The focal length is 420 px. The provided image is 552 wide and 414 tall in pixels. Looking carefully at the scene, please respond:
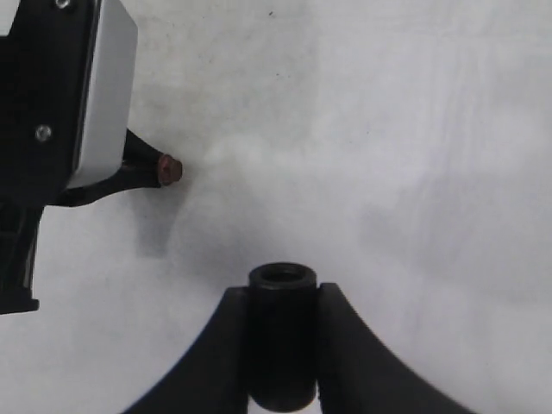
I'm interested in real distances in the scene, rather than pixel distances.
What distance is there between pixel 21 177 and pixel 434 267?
0.205 metres

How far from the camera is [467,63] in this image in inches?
9.80

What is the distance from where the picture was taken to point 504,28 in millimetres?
247

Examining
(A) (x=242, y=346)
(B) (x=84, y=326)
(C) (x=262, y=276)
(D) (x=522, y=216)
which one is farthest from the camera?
(B) (x=84, y=326)

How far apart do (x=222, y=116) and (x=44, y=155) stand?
0.511 feet

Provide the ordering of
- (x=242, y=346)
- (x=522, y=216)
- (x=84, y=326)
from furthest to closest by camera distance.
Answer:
(x=84, y=326)
(x=522, y=216)
(x=242, y=346)

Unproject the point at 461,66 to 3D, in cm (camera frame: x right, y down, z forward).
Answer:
(10.5, -7.1, 25.0)

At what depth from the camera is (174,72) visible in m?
0.291

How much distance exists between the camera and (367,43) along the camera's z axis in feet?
0.863

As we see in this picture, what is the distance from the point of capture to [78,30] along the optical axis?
0.427 feet

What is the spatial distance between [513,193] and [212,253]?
0.592 ft

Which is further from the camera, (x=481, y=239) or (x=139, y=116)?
(x=139, y=116)

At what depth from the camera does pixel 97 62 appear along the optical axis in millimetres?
133

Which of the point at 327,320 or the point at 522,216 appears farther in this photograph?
the point at 522,216

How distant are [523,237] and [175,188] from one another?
21.0cm

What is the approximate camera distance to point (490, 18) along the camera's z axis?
24.9cm

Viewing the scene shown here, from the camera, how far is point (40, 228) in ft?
0.986

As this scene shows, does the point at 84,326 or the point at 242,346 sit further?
the point at 84,326

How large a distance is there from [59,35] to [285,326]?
10.9cm

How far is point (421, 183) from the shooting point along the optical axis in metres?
0.248

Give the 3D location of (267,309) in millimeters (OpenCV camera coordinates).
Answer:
(-3, 29, 102)

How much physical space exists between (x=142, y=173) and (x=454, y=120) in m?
0.185

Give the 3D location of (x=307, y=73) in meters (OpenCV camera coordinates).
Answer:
(0.017, -0.073, 0.270)
